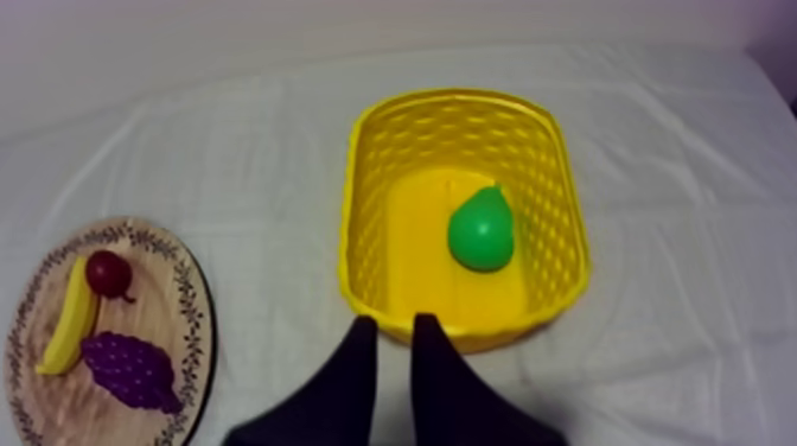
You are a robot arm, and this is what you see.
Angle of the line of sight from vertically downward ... 29 degrees
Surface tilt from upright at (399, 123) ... 5 degrees
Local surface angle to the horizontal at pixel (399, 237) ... 4 degrees
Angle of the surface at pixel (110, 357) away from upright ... 82 degrees
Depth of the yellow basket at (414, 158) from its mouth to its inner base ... 4.1 inches
